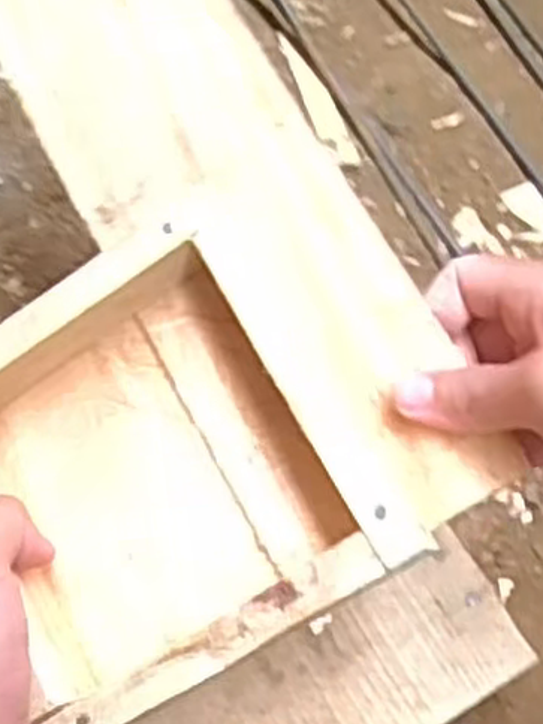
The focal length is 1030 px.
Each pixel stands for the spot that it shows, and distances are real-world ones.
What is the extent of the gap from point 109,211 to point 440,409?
0.16 meters

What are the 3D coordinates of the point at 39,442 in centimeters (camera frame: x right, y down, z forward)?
(-9.2, 3.2, 40.9)

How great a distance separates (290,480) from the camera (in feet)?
1.23

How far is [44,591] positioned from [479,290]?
0.644 feet

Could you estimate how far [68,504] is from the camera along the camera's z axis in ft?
1.31

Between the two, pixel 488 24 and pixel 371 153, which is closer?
pixel 371 153

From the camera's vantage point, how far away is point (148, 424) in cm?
39.6

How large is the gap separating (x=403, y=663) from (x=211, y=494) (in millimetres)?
140

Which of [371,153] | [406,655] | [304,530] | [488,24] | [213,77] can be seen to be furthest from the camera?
[488,24]

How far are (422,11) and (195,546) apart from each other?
0.56 metres

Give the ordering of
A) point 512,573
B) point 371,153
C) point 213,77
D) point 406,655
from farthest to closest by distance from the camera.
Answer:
point 371,153 → point 512,573 → point 406,655 → point 213,77

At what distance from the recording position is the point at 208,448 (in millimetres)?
386

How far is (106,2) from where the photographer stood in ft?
1.44

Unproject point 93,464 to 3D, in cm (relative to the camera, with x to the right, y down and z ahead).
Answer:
(-6.9, 4.0, 40.0)

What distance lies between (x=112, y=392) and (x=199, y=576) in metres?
0.08

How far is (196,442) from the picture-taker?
389 millimetres

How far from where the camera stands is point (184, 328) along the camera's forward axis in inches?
15.73

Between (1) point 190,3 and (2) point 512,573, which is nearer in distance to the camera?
(1) point 190,3

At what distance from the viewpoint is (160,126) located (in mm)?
422

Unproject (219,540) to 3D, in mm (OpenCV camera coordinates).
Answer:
(-19, 66, 379)

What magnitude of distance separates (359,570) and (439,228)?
0.40 m

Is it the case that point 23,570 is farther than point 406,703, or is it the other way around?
point 406,703

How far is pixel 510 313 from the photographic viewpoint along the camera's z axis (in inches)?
13.92
